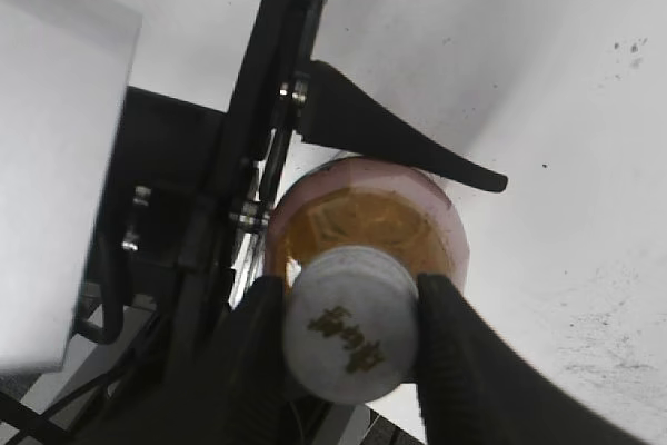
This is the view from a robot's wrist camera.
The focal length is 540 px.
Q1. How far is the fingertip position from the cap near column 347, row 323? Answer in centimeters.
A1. 0.9 centimeters

